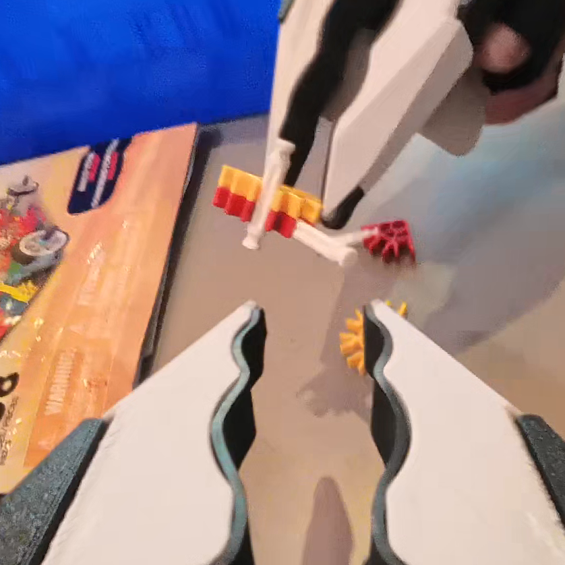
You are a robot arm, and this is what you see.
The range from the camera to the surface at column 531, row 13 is 17.2 cm.
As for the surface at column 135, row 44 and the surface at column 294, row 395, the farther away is the surface at column 135, row 44.
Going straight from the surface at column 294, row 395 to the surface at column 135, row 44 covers 23.6 cm.
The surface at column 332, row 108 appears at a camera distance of 20.8 cm.
